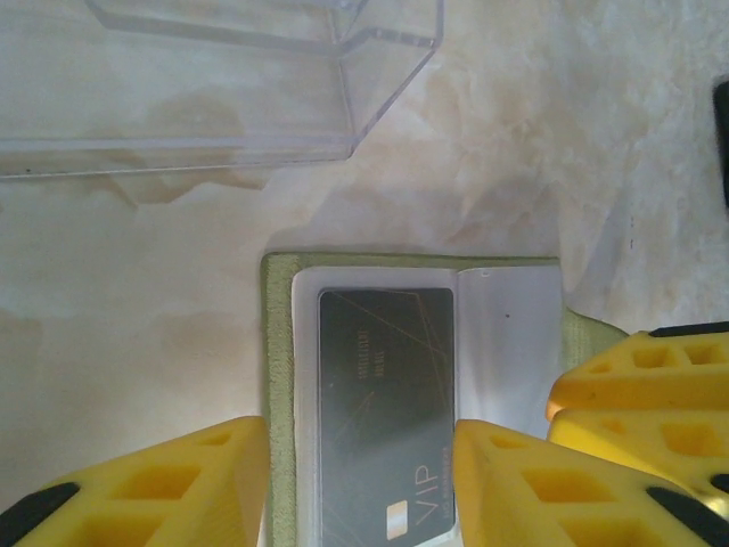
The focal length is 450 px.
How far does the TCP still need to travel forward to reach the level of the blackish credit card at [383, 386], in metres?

0.05 m

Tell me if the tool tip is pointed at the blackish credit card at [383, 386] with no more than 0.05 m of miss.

Yes

